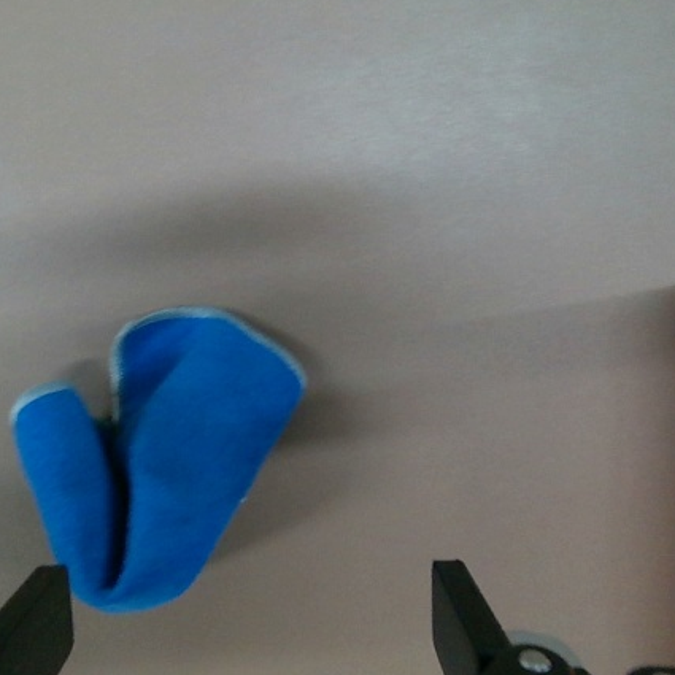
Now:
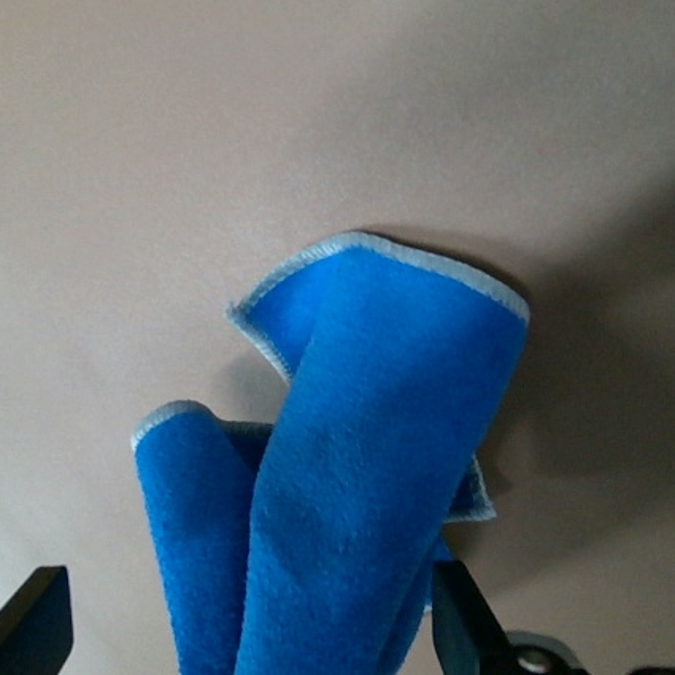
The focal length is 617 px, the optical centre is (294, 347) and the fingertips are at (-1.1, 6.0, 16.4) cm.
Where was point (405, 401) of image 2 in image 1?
[250, 414]
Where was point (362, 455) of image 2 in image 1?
[225, 439]
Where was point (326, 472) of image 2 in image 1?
[199, 445]
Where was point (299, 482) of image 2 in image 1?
[181, 447]
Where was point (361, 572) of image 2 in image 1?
[215, 506]
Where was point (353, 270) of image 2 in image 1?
[222, 333]
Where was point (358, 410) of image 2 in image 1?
[223, 413]
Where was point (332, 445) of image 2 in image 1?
[204, 431]
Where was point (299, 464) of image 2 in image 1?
[182, 437]
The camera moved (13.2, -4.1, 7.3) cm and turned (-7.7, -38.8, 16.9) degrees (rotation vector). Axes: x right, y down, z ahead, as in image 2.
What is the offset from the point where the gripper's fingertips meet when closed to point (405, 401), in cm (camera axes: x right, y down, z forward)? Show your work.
Same point in image 1: (250, 414)
Lens distortion: small
Without the rotation = (250, 414) rotated by (7.7, 38.8, -16.9) degrees = (728, 273)
Shift in x = 728 − 405 = 323 px
Pixels from centre = 728 − 294 = 434 px
Depth = (focal length × move right − pixels from centre × move ahead) / shift = (617 × 13.2 − 434 × 7.3) / 323 = (8144.4 − 3168.2) / 323 = 4976.2 / 323 = 15.4 cm
Right of the camera = (x − centre x) × depth / focal length = (405 − 294) × 15.4 / 617 = 2.8 cm
Down from the camera = (y − centre y) × depth / focal length = (401 − 347) × 15.4 / 617 = 1.3 cm
Offset = (right, down, depth) − fingertips = (2.8, 1.3, 15.4) − (-1.1, 6.0, 16.4) = (3.9, -4.7, -1.0) cm
Between the fingers? no
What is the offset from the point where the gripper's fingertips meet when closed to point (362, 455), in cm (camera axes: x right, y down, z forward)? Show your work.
Same point in image 1: (225, 439)
Lens distortion: small
Without the rotation = (225, 439) rotated by (7.7, 38.8, -16.9) degrees = (702, 310)
Shift in x = 702 − 362 = 340 px
Pixels from centre = 702 − 294 = 408 px
Depth = (focal length × move right − pixels from centre × move ahead) / shift = (617 × 13.2 − 408 × 7.3) / 340 = (8144.4 − 2978.4) / 340 = 5166 / 340 = 15.2 cm
Right of the camera = (x − centre x) × depth / focal length = (362 − 294) × 15.2 / 617 = 1.7 cm
Down from the camera = (y − centre y) × depth / focal length = (455 − 347) × 15.2 / 617 = 2.7 cm
Offset = (right, down, depth) − fingertips = (1.7, 2.7, 15.2) − (-1.1, 6.0, 16.4) = (2.8, -3.3, -1.2) cm
Between the fingers? no
